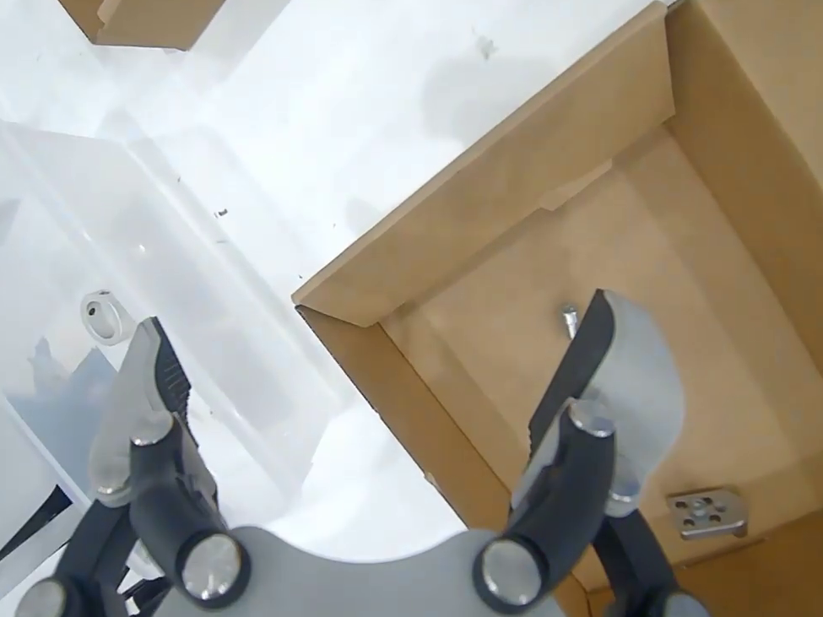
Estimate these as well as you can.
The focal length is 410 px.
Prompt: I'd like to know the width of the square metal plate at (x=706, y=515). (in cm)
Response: 2.8

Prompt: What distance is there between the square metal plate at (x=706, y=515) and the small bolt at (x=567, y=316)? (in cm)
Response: 15.2

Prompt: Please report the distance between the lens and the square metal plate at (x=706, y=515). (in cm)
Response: 24.0

